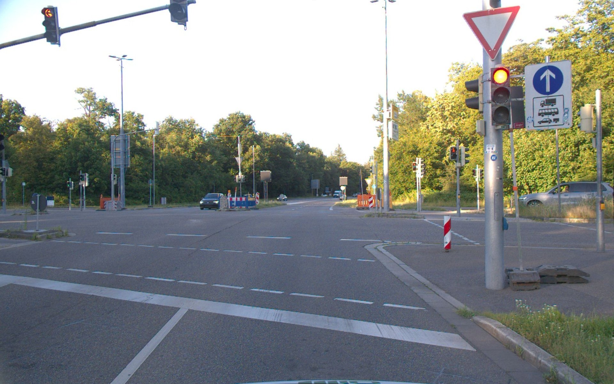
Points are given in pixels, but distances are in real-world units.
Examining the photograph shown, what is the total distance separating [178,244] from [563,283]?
390 inches

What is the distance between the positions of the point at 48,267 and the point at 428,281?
730 cm

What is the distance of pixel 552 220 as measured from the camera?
2004 centimetres

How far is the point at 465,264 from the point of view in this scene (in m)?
10.1

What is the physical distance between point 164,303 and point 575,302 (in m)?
5.38

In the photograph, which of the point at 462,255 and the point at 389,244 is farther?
the point at 389,244

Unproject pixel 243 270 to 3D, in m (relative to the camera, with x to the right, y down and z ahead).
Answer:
(-1.28, 1.46, 9.67)

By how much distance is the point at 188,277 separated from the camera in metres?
8.77

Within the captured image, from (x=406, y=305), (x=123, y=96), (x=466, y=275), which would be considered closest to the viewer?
(x=406, y=305)

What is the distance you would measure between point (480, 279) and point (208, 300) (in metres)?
4.41

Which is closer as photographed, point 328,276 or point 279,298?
point 279,298

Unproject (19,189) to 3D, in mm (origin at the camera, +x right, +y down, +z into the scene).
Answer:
(-35624, 102, 62817)

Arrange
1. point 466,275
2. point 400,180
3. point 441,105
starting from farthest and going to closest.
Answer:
point 441,105 → point 400,180 → point 466,275

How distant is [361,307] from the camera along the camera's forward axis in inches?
263

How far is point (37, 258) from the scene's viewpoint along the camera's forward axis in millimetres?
11590

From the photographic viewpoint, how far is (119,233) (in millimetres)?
18333

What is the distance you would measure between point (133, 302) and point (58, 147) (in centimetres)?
7723

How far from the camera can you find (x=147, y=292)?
25.2ft

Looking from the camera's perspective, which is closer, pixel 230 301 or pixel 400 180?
pixel 230 301

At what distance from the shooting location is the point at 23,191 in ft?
206

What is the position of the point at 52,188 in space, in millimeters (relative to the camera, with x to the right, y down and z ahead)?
(-33659, -42, 66888)

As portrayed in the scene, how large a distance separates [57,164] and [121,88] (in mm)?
24973

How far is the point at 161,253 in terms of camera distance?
40.3ft
